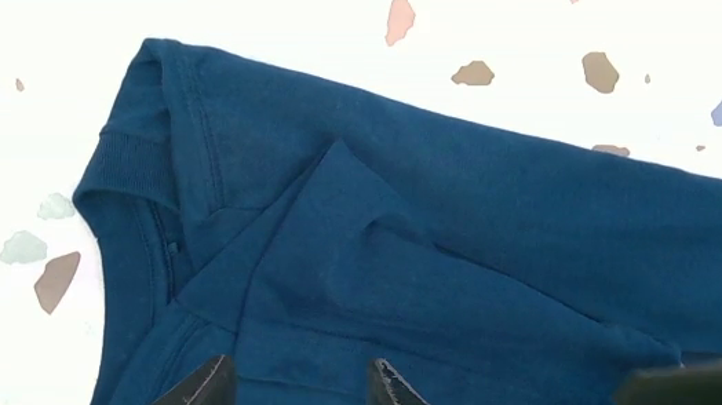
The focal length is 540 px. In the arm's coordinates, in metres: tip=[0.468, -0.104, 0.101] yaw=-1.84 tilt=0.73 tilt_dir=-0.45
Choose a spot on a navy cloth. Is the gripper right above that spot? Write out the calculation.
Navy cloth: pixel (302, 226)
Going straight down, the gripper lands at: (276, 315)
Offset right in the picture: about 0.011 m
Offset up in the picture: about 0.037 m
Picture right, in the arm's axes = (cos(yaw), sin(yaw)) = (cos(-1.84), sin(-1.84)) = (-0.266, -0.964)
Picture up, in the arm's axes = (-sin(yaw), cos(yaw)) = (0.964, -0.266)
Move = offset right * picture right + offset up * picture up = 0.011 * (-0.266, -0.964) + 0.037 * (0.964, -0.266) = (0.033, -0.020) m
Target = tip + move = (0.468, -0.104) + (0.033, -0.020) = (0.501, -0.124) m
Distance to move = sqrt(0.033^2 + (-0.020)^2) = 0.039 m
Lined up (within 0.02 m)? 0.039 >= 0.02, so no
